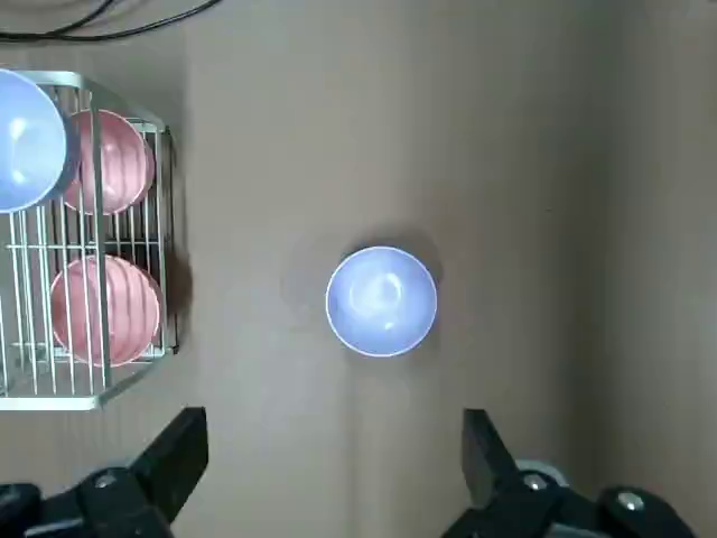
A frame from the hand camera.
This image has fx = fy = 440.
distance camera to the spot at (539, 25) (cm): 55.7
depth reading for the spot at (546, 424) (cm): 59.9
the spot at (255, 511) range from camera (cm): 61.3
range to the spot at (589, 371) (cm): 59.2
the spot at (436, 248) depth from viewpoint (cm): 58.1
